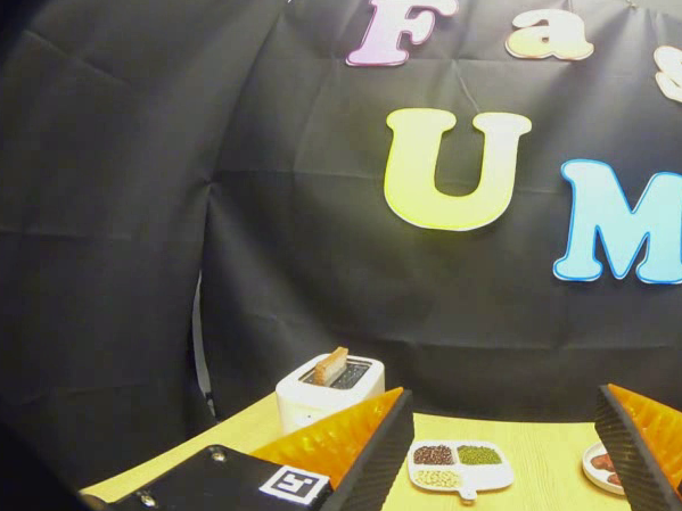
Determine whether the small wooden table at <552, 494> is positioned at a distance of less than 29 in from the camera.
yes

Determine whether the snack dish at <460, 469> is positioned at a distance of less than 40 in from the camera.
yes

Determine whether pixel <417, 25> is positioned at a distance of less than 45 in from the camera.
yes

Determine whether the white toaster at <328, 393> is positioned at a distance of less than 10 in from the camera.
no

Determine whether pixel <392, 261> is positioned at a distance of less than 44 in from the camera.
yes

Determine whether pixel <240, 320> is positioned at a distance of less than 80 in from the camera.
yes

